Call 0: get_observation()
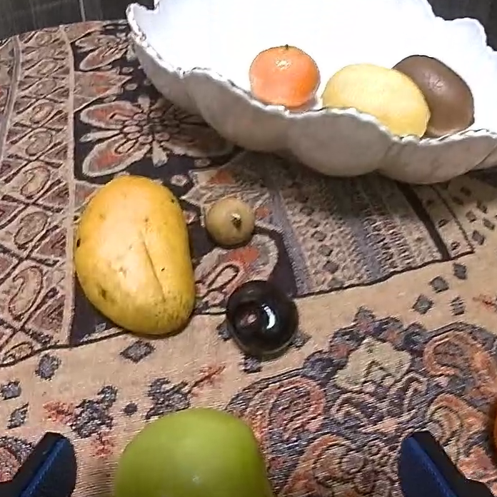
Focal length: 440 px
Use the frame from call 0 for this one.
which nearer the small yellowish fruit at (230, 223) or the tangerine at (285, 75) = the small yellowish fruit
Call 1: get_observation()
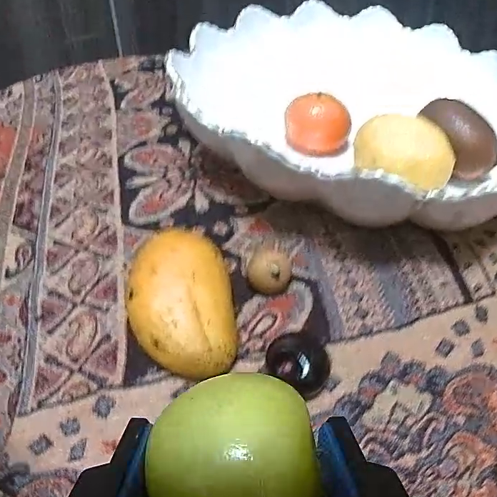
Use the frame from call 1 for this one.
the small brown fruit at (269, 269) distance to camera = 21.5 cm
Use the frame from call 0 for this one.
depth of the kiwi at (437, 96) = 22.5 cm
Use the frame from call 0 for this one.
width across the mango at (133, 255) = 4.8 cm
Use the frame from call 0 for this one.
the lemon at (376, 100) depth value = 20.5 cm
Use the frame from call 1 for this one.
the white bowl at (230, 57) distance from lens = 31.1 cm
